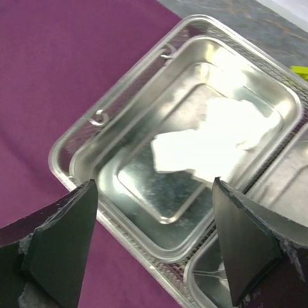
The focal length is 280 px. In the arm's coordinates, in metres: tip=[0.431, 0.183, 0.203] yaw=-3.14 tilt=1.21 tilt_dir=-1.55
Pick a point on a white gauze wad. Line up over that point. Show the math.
White gauze wad: pixel (214, 138)
Where the gripper would land: (163, 219)
Offset right in the image ≈ 0.063 m
Offset up in the image ≈ 0.096 m
Image right, in the arm's axes = (cos(yaw), sin(yaw)) = (cos(-3.14), sin(-3.14)) = (-1.000, -0.002)
Image up, in the arm's axes = (-sin(yaw), cos(yaw)) = (0.002, -1.000)
Move = offset right · image right + offset up · image up = 0.063 · (-1.000, -0.002) + 0.096 · (0.002, -1.000) = (-0.063, -0.096) m
Target = tip + move = (0.431, 0.183) + (-0.063, -0.096) = (0.368, 0.087) m
Distance to move = √((-0.063)² + (-0.096)²) = 0.115 m
Lined up to begin with (within 0.02 m)? 0.115 ≥ 0.02, so no
